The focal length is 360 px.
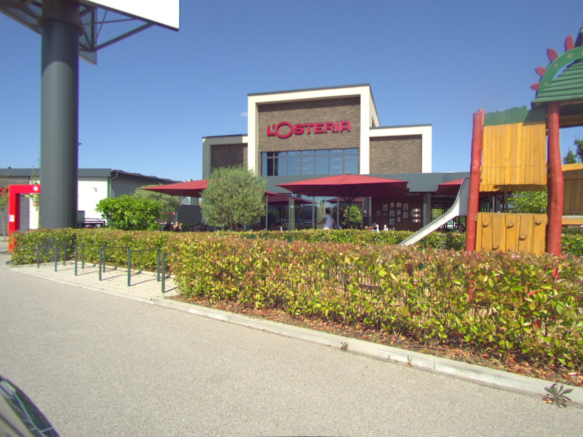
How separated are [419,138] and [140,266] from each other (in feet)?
55.4

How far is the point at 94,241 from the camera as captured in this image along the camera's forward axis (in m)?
12.8

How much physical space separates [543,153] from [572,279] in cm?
338

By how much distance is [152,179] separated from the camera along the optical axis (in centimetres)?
3569

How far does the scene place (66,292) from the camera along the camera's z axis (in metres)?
7.83

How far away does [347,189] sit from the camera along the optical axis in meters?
15.6

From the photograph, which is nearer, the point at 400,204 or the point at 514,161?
the point at 514,161

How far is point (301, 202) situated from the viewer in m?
25.0

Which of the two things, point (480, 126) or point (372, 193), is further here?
point (372, 193)

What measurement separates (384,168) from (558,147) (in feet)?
54.3

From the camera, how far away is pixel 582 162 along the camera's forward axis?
5365 millimetres

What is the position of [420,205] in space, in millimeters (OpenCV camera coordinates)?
(7623, -753, 21156)

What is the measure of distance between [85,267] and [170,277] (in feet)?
14.7

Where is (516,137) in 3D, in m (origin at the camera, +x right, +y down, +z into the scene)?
(3.70, -1.30, 5.83)

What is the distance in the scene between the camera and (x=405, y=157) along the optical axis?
70.2 ft

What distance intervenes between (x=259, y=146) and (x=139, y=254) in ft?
48.5

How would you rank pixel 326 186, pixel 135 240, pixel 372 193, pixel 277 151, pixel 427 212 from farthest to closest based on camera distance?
pixel 277 151 > pixel 427 212 > pixel 372 193 > pixel 326 186 > pixel 135 240

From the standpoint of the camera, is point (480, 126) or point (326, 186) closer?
point (480, 126)

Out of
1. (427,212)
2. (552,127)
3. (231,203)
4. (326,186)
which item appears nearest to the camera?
(552,127)

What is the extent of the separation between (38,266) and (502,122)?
45.5ft

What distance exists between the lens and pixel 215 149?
82.8 ft

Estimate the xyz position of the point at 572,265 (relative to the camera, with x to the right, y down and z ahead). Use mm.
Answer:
(2503, 406, 3145)

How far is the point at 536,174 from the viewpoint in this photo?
570cm
